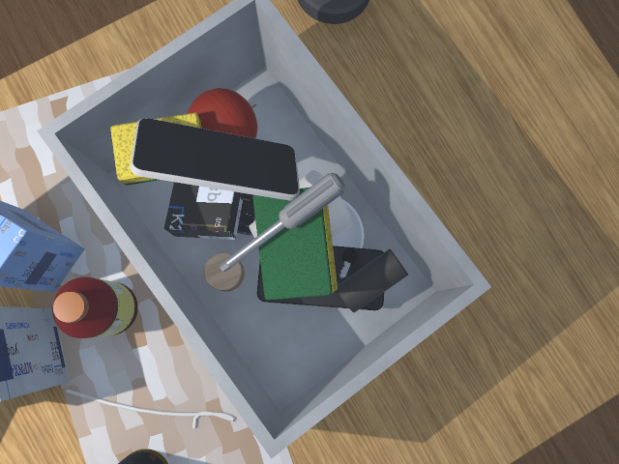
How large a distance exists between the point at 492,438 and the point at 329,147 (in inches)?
15.90

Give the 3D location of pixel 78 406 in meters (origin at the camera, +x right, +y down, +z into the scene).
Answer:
(-0.270, 0.204, 0.720)

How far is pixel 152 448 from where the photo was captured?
2.345ft

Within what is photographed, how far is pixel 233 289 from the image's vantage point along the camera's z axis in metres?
0.730

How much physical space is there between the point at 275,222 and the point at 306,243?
0.121 ft

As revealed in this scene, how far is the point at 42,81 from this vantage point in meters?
0.775

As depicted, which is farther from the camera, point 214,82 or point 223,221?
point 214,82

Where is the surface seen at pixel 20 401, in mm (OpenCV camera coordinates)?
(-337, 198, 721)

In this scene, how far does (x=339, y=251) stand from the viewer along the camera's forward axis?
2.328 feet

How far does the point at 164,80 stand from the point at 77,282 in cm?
22.9

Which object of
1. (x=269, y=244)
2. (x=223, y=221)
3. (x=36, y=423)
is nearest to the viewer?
(x=269, y=244)

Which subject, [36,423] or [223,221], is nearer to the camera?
[223,221]

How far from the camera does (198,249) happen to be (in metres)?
0.744

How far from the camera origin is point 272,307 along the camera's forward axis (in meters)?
0.736

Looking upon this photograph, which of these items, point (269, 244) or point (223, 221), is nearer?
point (269, 244)

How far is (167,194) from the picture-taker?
75.3 cm

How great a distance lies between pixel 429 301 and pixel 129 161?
36.2 centimetres

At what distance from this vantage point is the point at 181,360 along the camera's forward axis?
72.9 cm

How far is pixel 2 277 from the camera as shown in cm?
59.9

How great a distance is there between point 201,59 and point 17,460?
0.504m

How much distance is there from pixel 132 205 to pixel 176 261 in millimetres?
89

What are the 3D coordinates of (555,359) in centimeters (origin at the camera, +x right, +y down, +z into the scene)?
(30.2, 15.6, 73.5)

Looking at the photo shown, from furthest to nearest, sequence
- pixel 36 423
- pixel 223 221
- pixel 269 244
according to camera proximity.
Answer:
pixel 36 423 → pixel 223 221 → pixel 269 244
